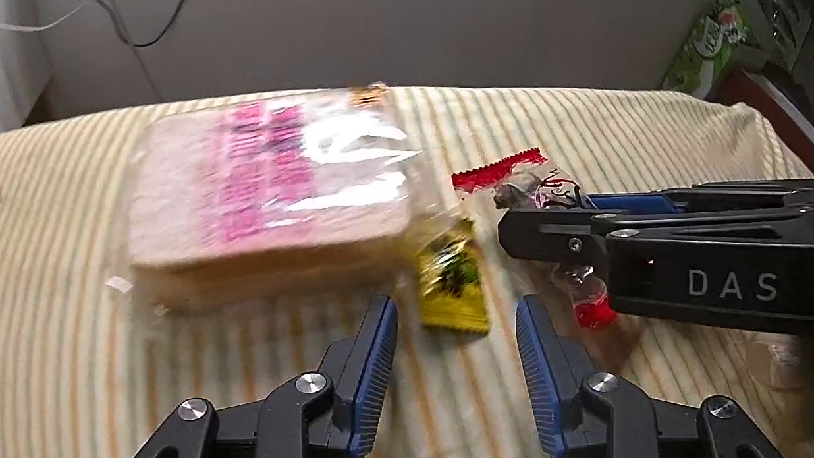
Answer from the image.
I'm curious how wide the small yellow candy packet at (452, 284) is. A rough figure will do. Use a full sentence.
Side to side, the width of the small yellow candy packet at (452, 284) is about 24mm.

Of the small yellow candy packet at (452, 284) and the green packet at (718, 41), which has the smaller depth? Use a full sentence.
Checking the small yellow candy packet at (452, 284) against the green packet at (718, 41), the one with less depth is the small yellow candy packet.

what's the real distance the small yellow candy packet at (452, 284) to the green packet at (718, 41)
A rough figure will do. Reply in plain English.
Straight-line distance, the small yellow candy packet at (452, 284) to the green packet at (718, 41): 837mm.

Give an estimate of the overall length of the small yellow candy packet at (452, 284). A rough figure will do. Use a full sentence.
The object referred to as the small yellow candy packet at (452, 284) is roughly 38mm long.

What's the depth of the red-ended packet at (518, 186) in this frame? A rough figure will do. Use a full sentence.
Relative to the camera, the red-ended packet at (518, 186) sits at a depth of 166mm.

